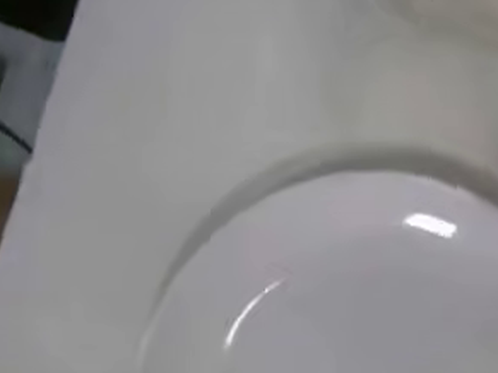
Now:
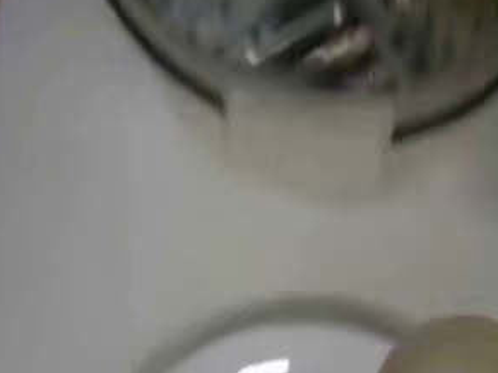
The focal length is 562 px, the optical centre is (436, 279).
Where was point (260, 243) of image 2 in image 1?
[401, 86]
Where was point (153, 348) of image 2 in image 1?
[262, 171]
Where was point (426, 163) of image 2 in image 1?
out of view
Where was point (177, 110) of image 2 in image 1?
out of view
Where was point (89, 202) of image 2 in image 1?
out of view
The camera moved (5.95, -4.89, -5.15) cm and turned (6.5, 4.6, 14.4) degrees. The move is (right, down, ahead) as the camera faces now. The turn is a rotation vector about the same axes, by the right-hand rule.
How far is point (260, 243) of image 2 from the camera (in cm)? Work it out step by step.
In image 1: (401, 86)
Lens distortion: small
Corrected for the turn = (401, 86) rotated by (-6.5, -4.6, -14.4) degrees = (319, 172)
Parallax in y = 172 - 243 = -71 px
Pixels from centre = 172 - 279 = -107 px
Depth = (focal length * move down - pixels from centre * move ahead) / parallax = (562 * (-4.89) - (-107) * (-5.15)) / (-71) = (-2748.18 - 551.05) / (-71) = -3299.23 / (-71) = 46.5 cm
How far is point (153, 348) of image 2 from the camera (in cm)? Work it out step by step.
In image 1: (262, 171)
Lens distortion: small
Corrected for the turn = (262, 171) rotated by (-6.5, -4.6, -14.4) degrees = (200, 286)
Parallax in y = 286 - 348 = -62 px
Pixels from centre = 286 - 279 = 7 px
Depth = (focal length * move down - pixels from centre * move ahead) / parallax = (562 * (-4.89) - 7 * (-5.15)) / (-62) = (-2748.18 - (-36.05)) / (-62) = -2712.13 / (-62) = 43.7 cm
